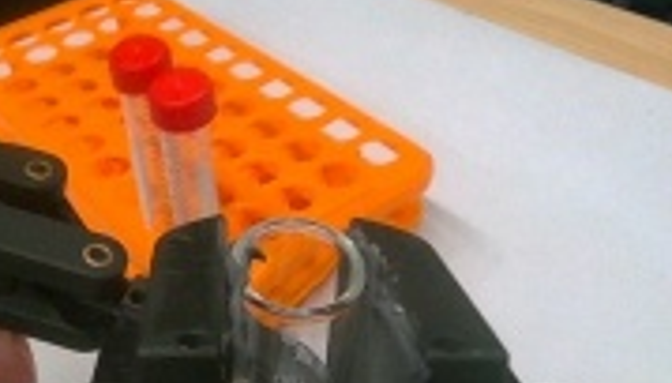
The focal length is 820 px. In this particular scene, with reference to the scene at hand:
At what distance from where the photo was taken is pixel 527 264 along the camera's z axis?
35.9 cm

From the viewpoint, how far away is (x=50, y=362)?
31.2 centimetres

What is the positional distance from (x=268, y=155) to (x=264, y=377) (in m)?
0.255

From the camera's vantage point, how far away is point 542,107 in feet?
1.477

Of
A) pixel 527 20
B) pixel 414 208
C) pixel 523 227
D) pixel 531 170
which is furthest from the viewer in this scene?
pixel 527 20

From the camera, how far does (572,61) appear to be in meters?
0.482

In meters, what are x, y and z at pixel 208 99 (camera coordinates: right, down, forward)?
(-0.039, -0.028, 0.247)

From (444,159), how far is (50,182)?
0.291 metres

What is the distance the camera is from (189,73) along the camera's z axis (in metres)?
0.250

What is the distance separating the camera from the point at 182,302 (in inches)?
3.22

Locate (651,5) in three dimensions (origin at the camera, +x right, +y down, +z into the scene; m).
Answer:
(0.584, -0.348, 1.681)

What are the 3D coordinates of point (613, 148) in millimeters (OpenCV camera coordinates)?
(131, -20, 421)

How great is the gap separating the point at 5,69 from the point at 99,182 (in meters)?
0.125

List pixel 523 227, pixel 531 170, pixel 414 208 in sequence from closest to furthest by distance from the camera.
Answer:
pixel 414 208
pixel 523 227
pixel 531 170

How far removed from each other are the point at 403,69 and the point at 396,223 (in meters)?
0.157

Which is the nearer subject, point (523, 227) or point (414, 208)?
point (414, 208)

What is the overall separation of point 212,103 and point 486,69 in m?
0.263

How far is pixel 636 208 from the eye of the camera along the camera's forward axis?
387 mm

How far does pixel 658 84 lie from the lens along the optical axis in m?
0.497

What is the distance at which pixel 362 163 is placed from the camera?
0.338m

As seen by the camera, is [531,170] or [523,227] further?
[531,170]

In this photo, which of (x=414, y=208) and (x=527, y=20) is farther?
(x=527, y=20)
